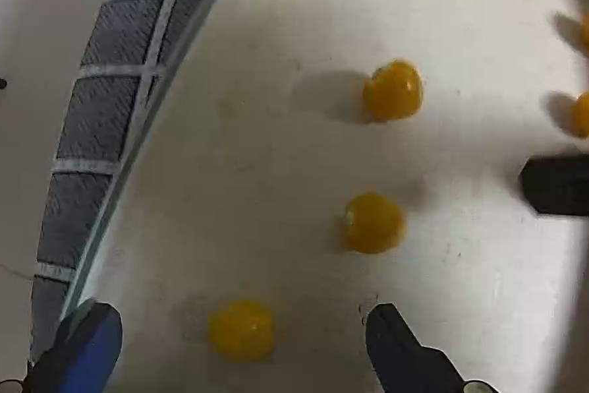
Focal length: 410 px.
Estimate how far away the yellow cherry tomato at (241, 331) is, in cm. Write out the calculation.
True span ≈ 2.0 cm
Edges: (208, 331), (273, 331)
Apparent span = 273 - 208 = 65 px
Distance = focal length × true span / apparent span = 410 × 2.0 / 65 = 12.6 cm
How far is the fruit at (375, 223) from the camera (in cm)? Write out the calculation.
True span ≈ 1.9 cm
Edges: (375, 192), (375, 253)
Apparent span = 253 - 192 = 61 px
Distance = focal length × true span / apparent span = 410 × 1.9 / 61 = 12.8 cm
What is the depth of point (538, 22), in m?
0.15
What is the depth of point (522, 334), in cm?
12.4
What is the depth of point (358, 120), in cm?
14.6
